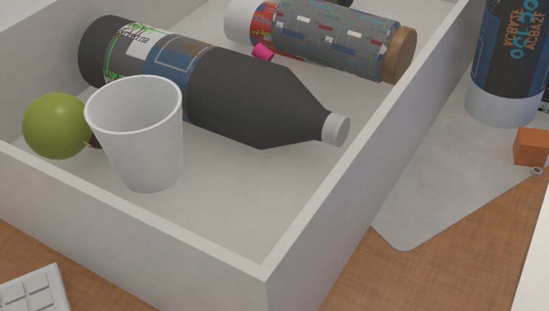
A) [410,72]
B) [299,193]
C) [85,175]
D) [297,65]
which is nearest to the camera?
[410,72]

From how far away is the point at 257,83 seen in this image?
52.3 cm

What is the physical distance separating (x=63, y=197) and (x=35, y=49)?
258mm

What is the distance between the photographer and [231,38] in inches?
28.24

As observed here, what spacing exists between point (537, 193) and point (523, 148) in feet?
0.15

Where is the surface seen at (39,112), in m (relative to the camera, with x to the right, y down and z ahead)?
(-0.216, -0.040, 0.509)

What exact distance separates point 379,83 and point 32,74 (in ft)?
1.28

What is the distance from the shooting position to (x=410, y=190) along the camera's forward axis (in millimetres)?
531

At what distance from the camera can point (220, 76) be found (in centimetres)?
53.9

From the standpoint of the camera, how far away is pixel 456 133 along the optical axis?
0.59 m

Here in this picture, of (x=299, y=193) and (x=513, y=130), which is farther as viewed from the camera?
(x=513, y=130)

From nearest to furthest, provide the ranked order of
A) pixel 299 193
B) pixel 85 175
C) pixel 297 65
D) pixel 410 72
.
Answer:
1. pixel 410 72
2. pixel 299 193
3. pixel 85 175
4. pixel 297 65

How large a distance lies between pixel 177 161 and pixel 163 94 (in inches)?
2.66

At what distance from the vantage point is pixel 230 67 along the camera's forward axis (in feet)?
1.78

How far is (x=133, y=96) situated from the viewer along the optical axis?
546 millimetres

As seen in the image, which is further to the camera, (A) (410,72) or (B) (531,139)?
(B) (531,139)

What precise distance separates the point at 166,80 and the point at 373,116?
211mm

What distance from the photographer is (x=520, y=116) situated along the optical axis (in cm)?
57.8

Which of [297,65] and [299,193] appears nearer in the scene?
[299,193]

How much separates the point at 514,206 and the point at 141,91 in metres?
0.37

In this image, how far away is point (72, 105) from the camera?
0.52 meters

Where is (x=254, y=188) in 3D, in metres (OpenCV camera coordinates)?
(-0.020, 0.032, 0.540)

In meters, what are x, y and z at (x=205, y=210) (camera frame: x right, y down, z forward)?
(-0.065, 0.052, 0.523)
